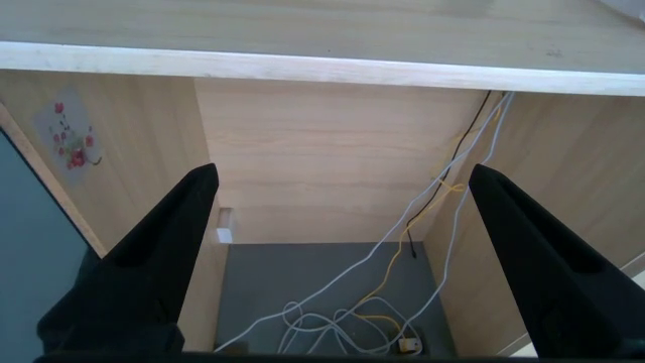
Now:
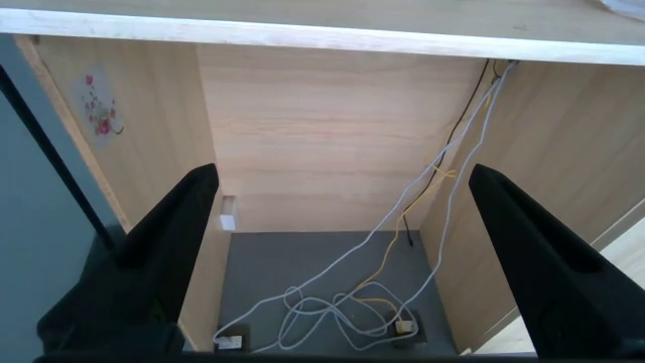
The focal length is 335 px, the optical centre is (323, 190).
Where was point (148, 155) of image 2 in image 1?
[134, 181]
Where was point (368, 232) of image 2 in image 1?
[373, 244]
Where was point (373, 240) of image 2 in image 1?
[377, 253]
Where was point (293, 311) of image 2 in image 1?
[292, 328]
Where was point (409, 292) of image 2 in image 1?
[413, 308]
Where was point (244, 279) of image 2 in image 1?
[242, 294]
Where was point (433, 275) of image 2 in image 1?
[439, 291]
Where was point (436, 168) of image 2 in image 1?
[442, 182]
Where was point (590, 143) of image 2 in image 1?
[612, 165]
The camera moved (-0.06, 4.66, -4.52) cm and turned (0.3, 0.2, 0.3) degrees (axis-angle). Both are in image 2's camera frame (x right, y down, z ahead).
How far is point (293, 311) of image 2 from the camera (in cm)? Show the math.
In image 1: (292, 328)
Lens distortion: small
Corrected for the turn = (292, 328) rotated by (-0.3, -0.2, -0.3) degrees = (291, 330)
Disparity in y = 330 − 311 = 19 px
Pixels from centre = 330 − 190 = 140 px
Depth = (focal length × move down − pixels from centre × move ahead) ÷ disparity = (335 × 4.66 − 140 × (-4.52)) ÷ 19 = (1561.1 − (-632.8)) ÷ 19 = 2193.9 ÷ 19 = 115.5 cm
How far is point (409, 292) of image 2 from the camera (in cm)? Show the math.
In image 1: (413, 308)
Lens distortion: small
Corrected for the turn = (413, 308) rotated by (-0.3, -0.2, -0.3) degrees = (413, 309)
Disparity in y = 309 − 292 = 17 px
Pixels from centre = 309 − 190 = 119 px
Depth = (focal length × move down − pixels from centre × move ahead) ÷ disparity = (335 × 4.66 − 119 × (-4.52)) ÷ 17 = (1561.1 − (-537.88)) ÷ 17 = 2098.98 ÷ 17 = 123.5 cm
